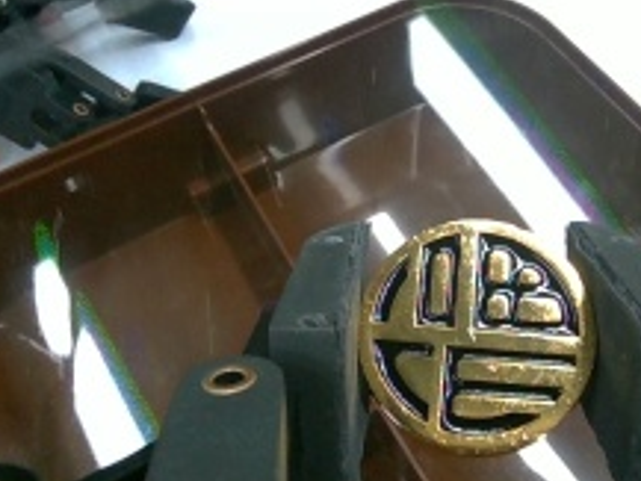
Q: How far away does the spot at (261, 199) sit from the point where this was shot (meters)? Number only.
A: 0.271
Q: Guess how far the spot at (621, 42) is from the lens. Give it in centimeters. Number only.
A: 31.0
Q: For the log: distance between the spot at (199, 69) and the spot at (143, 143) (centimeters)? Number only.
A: 11.2
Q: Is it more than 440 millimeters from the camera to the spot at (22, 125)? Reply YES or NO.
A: NO
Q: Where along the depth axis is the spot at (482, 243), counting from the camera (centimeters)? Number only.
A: 8.4
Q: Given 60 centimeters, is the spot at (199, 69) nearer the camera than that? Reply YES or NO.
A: YES
